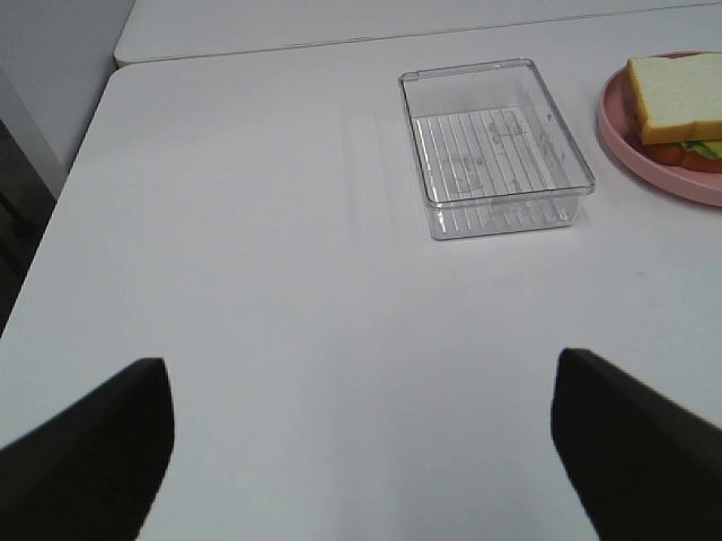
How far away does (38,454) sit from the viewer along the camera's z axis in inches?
3.16

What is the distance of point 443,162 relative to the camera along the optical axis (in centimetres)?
53.6

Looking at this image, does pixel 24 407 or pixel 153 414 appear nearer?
pixel 153 414

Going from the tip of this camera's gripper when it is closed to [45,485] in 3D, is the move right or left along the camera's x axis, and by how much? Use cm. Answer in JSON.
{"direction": "left", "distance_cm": 4.2}

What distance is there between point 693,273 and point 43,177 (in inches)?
24.48

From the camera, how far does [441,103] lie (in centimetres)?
57.6

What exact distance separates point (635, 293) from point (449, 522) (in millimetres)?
223

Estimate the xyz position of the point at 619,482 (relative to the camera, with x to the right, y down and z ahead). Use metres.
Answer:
(0.044, 0.040, 0.095)

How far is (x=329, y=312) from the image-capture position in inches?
16.95

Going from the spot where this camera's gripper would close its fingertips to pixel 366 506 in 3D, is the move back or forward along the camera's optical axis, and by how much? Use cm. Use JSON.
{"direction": "forward", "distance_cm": 21.6}

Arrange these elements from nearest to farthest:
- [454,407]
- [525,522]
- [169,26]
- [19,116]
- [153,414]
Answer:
[153,414], [525,522], [454,407], [19,116], [169,26]

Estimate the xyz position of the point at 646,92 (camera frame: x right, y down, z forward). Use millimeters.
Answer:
(258, -137, 504)

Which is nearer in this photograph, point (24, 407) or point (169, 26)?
point (24, 407)

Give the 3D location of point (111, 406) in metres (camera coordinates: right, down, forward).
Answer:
(-0.042, 0.027, 0.094)

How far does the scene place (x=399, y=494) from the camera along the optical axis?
0.340 m

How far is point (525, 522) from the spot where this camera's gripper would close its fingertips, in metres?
0.261

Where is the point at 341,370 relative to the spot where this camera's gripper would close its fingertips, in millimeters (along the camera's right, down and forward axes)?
(-12, 57, 277)

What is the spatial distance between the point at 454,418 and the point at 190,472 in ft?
0.569

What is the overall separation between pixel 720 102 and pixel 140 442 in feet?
1.745

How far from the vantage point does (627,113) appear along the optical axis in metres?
0.542

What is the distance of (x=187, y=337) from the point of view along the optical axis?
0.425 m

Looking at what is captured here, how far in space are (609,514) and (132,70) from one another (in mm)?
714

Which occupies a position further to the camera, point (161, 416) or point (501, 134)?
point (501, 134)

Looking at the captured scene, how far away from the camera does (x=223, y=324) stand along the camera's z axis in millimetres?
431

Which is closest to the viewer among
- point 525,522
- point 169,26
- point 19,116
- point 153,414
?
point 153,414

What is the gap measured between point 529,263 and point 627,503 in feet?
1.213

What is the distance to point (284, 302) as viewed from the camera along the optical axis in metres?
0.440
